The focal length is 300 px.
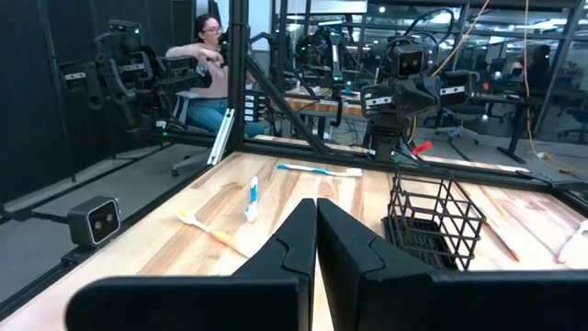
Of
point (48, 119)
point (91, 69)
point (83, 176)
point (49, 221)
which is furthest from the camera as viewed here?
point (83, 176)

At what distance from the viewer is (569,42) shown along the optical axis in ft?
13.084

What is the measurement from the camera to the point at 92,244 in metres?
0.341

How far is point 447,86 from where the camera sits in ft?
1.671

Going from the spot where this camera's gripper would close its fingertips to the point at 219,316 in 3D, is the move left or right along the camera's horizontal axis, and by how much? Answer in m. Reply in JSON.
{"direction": "left", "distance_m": 0.019}

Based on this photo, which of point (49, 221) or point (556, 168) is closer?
point (49, 221)

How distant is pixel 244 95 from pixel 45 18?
216.5cm

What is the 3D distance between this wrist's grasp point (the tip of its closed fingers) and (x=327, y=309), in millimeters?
230

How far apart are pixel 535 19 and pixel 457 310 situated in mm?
5554

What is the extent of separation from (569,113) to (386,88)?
5.320 m

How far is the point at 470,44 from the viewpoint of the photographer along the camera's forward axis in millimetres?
4244

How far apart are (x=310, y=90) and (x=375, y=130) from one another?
4.197ft

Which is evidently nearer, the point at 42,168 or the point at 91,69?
the point at 91,69

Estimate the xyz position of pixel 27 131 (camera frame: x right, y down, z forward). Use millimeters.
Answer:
(-1792, -202, 1998)

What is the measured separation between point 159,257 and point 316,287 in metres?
0.187

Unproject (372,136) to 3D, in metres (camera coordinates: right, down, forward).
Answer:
(0.190, -0.060, 0.706)

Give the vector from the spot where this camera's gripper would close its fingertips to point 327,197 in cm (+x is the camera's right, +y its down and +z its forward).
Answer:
(5.4, 4.6, 44.0)

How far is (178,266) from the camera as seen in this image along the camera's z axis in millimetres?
340

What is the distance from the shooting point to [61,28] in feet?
6.920

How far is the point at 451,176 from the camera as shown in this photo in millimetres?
662

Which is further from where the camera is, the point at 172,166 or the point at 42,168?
the point at 172,166

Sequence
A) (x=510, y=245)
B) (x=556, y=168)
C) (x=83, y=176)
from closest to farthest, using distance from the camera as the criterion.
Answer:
(x=510, y=245), (x=83, y=176), (x=556, y=168)

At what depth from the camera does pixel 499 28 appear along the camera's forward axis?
4.149 m

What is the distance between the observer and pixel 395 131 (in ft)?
2.190

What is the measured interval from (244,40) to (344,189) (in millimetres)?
397

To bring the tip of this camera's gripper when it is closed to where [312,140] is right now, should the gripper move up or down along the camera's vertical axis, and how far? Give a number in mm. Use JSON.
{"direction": "up", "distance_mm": 71}

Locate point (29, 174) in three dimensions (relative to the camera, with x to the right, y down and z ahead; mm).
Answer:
(-1818, 86, 2048)
